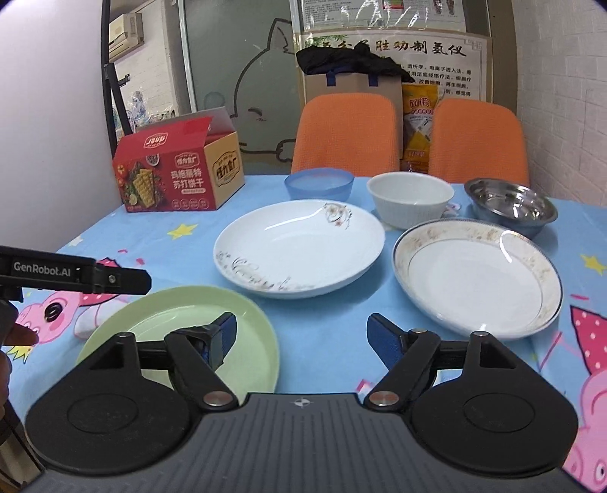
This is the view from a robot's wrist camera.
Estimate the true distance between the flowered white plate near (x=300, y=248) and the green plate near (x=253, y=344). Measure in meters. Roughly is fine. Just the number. 0.14
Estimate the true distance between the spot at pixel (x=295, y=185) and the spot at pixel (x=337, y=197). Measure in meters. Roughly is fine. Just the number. 0.08
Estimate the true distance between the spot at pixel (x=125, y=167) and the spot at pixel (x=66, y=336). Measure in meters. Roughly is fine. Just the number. 0.34
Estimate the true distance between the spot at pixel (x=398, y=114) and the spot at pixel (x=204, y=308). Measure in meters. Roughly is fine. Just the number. 1.07
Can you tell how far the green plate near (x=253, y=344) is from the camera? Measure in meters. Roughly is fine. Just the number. 0.21
